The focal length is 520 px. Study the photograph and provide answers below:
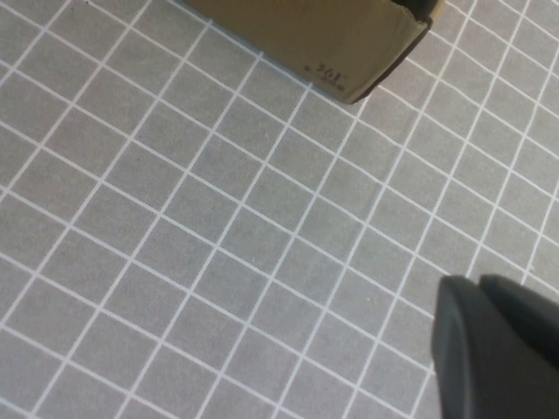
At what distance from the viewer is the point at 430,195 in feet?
1.48

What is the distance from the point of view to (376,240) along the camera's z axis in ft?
1.41

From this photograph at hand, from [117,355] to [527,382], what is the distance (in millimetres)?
328

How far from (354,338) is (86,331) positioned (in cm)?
19.6

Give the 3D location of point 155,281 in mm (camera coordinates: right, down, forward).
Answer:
(-84, 47, 377)

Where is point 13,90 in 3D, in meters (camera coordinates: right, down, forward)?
(-0.186, -0.091, 0.382)

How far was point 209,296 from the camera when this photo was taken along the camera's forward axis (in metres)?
0.39

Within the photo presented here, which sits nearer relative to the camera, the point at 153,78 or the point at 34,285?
the point at 34,285

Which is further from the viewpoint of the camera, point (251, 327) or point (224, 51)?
point (224, 51)

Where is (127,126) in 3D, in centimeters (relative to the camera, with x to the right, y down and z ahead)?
(-10.9, -6.8, 39.7)

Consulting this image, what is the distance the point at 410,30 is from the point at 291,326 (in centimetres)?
22.2

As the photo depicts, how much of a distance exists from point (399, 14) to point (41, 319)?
0.30 meters

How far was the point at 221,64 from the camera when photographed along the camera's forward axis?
428 millimetres

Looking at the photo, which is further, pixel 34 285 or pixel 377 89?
pixel 377 89

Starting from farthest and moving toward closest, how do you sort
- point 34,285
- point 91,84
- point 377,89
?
point 377,89 > point 91,84 > point 34,285

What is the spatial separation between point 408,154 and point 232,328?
211 mm

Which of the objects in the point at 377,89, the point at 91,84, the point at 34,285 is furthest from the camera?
the point at 377,89

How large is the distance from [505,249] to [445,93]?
0.15m

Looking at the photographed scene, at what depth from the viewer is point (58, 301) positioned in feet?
1.18

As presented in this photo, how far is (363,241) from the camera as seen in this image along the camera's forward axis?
42.6 cm

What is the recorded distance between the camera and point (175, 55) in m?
0.42

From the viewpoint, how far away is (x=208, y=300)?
1.259ft

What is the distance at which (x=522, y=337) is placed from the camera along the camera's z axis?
8.8 cm
